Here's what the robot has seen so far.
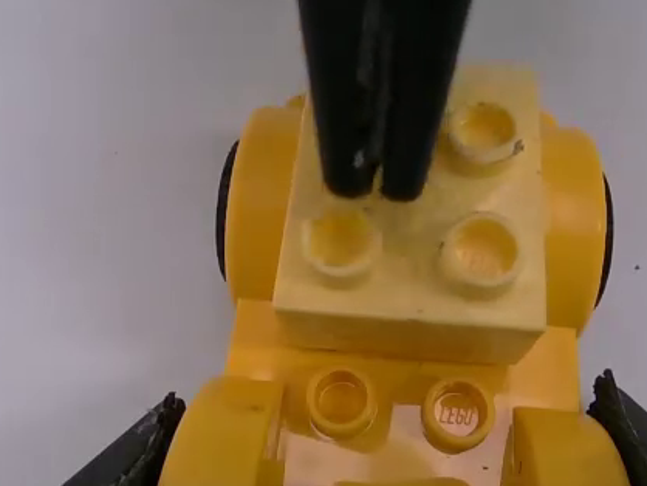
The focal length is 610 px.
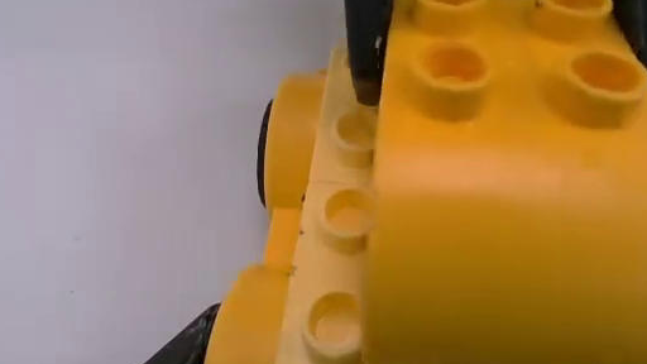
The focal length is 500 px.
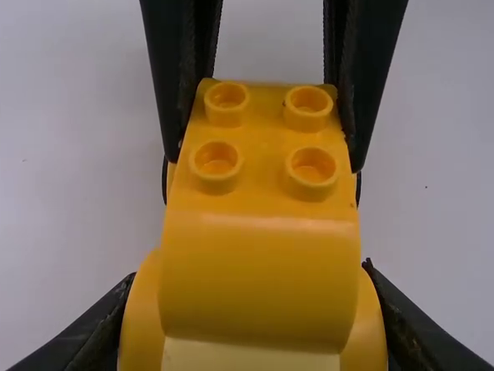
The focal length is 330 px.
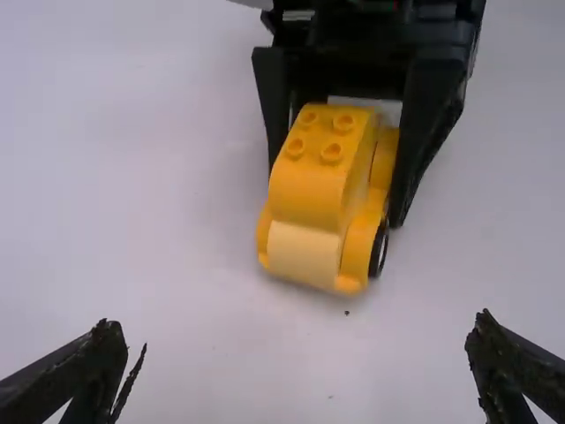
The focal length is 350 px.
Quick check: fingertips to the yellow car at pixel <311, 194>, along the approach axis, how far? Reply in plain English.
The approach depth from the fingertips to the yellow car at pixel <311, 194> is about 5.6 centimeters.

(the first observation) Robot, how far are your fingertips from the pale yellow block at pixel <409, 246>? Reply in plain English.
Measured from the fingertips, the pale yellow block at pixel <409, 246> is 3.7 centimeters away.

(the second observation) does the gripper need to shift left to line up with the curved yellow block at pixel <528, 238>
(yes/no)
no

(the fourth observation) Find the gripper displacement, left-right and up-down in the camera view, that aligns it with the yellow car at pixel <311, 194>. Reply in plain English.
Aiming the tool tip at the yellow car at pixel <311, 194> without moving forward requires 0.8 centimeters to the right and 2.0 centimeters up.

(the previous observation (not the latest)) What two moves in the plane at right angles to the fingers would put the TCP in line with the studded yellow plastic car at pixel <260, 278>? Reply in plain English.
The in-plane displacement between the gripper axis and the studded yellow plastic car at pixel <260, 278> amounts to 0.4 centimeters to the right and 3.2 centimeters up.

